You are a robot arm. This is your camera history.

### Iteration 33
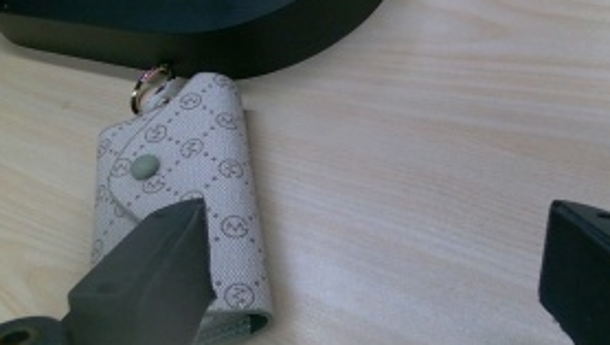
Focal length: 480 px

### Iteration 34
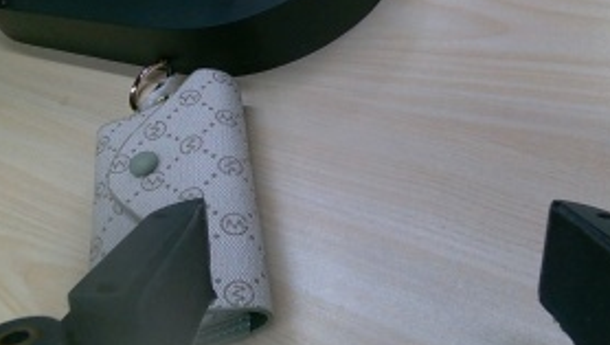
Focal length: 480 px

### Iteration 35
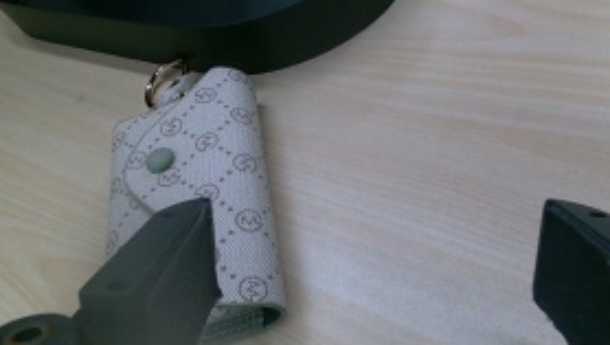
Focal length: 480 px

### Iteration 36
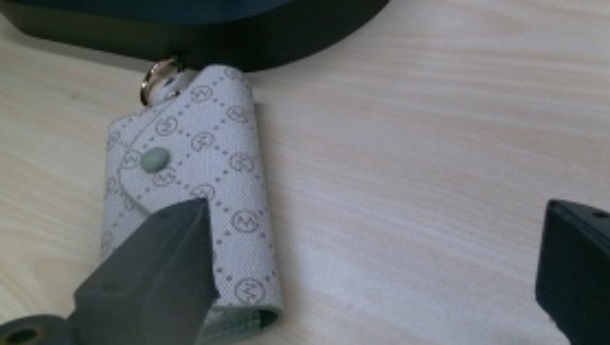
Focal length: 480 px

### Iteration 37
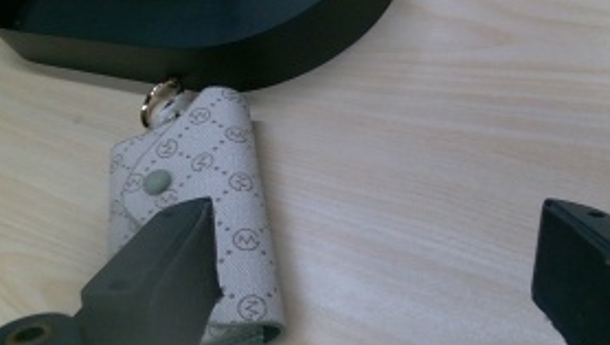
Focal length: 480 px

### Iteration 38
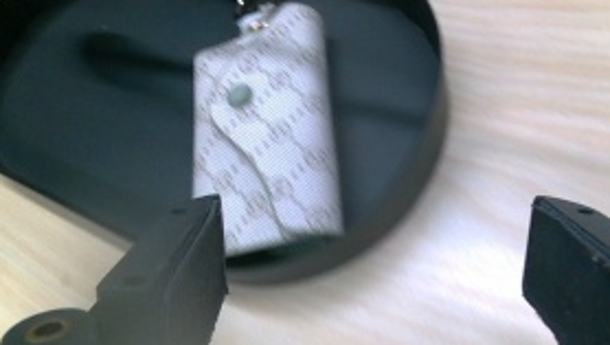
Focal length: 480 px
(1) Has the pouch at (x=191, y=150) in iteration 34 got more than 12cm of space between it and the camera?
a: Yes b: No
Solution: a
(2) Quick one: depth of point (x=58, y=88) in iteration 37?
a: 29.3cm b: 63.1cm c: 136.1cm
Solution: a
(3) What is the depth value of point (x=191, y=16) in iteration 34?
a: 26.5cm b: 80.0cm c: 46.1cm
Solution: a
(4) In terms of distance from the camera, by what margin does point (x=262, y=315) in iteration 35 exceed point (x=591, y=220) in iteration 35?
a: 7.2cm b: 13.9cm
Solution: a
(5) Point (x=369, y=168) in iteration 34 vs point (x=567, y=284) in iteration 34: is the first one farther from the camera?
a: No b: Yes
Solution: b
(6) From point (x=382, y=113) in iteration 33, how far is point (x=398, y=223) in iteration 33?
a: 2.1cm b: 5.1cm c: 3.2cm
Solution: b
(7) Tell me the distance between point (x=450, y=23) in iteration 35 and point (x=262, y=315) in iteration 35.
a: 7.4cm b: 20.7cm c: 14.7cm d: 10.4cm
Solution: c
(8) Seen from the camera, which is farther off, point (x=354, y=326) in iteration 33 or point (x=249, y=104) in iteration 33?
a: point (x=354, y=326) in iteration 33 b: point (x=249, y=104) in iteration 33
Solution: b
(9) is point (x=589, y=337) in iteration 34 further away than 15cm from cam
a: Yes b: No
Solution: b
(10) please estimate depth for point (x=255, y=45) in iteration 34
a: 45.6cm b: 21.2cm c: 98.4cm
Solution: b
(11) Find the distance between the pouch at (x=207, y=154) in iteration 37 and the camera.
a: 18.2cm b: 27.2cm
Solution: a
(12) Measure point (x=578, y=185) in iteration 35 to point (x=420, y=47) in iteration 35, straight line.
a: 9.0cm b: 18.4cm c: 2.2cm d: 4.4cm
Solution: a
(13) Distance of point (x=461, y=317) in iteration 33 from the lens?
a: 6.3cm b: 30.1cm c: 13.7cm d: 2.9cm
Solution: c
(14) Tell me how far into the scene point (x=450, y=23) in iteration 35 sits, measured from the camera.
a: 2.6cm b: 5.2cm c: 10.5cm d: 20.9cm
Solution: d
